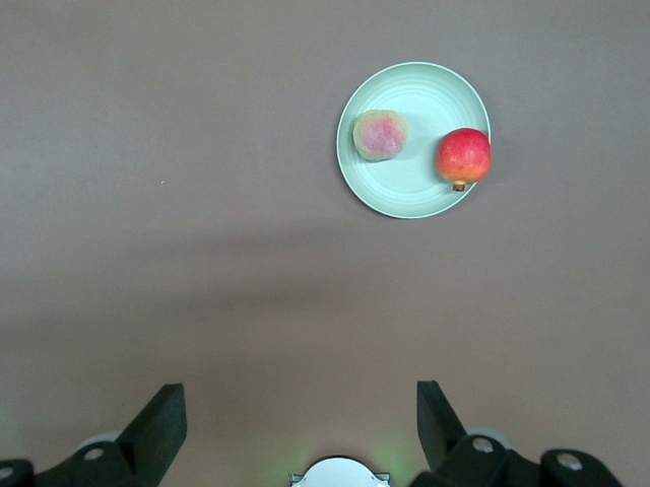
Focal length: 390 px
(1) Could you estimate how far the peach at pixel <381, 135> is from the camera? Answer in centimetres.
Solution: It's 53.8 cm away.
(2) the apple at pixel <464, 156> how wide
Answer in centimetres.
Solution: 7.3 cm wide.
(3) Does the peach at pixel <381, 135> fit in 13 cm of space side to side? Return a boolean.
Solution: True
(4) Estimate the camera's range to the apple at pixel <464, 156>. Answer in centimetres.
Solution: Estimated at 53.3 cm.
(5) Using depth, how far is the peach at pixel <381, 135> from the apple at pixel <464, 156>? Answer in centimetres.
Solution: I get 11.7 cm.
